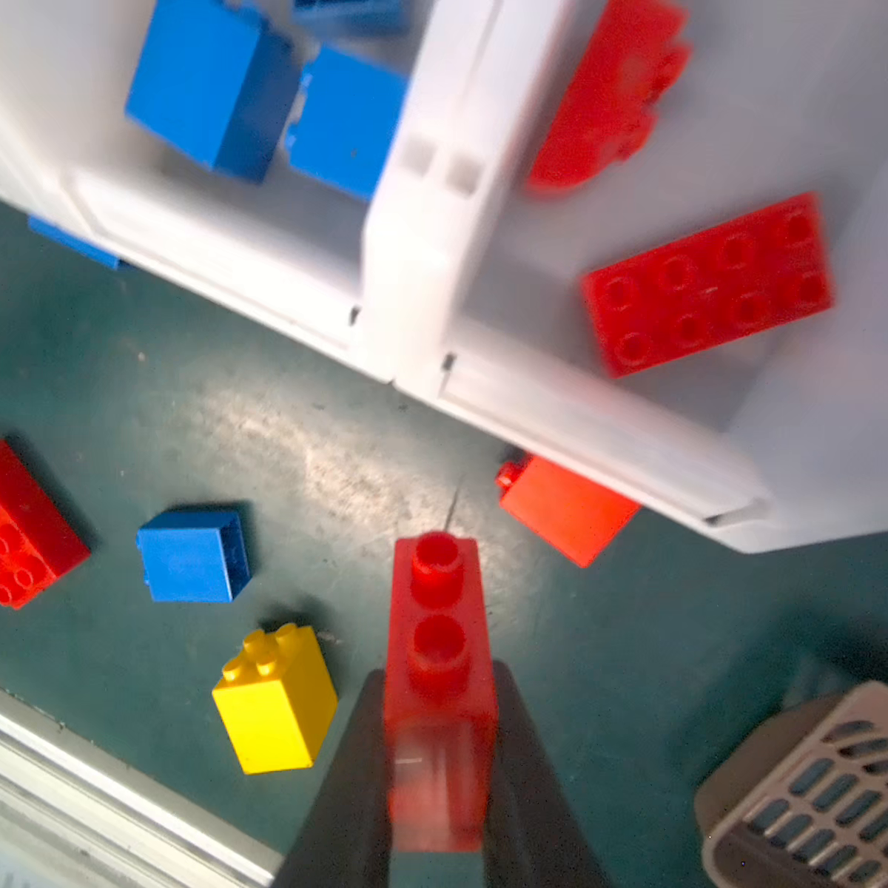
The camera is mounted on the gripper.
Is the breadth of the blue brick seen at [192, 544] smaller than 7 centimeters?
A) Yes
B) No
A) Yes
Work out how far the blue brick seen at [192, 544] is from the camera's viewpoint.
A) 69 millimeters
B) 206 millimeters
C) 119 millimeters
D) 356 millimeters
B) 206 millimeters
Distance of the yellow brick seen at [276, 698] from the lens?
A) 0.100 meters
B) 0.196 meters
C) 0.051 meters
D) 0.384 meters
B) 0.196 meters
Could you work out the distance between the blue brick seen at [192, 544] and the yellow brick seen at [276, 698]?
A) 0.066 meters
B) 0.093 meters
A) 0.066 meters
